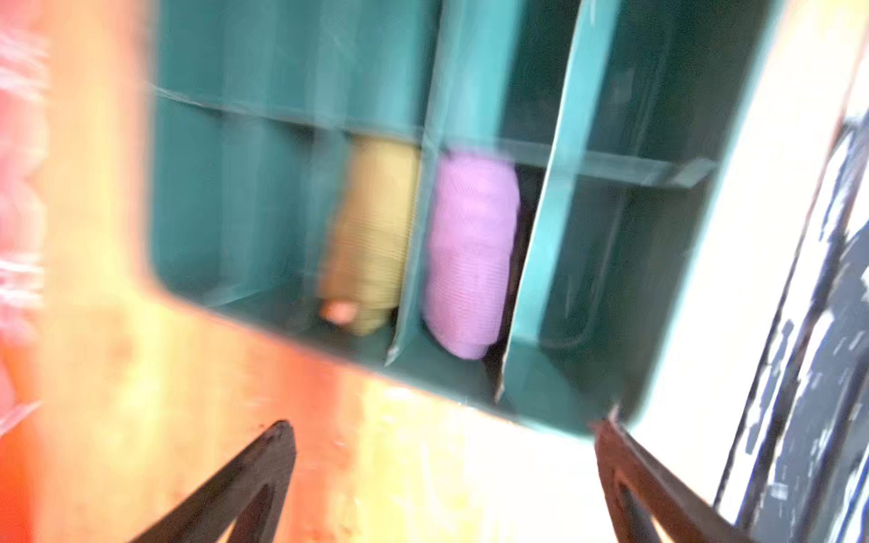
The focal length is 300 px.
Query: Determine the length of the olive roll located at x=372, y=236. (Unit: cm)
Result: Best guess, 10.6 cm.
Query: Check whether the purple roll located at x=469, y=254 measures more than 9 cm from side to side. Return a boolean.
Result: false
Query: Find the real distance, not the image one, between the purple roll located at x=469, y=254 and the olive roll located at x=372, y=236. (Unit: cm)
Result: Roughly 5.6 cm.
Query: How wide do my fingers need to spread to hold the olive roll located at x=372, y=236, in cm?
Result: About 4.7 cm across.
Query: What's the distance from my viewpoint to the purple roll located at x=469, y=254, in cm?
Result: It's about 16.0 cm away.
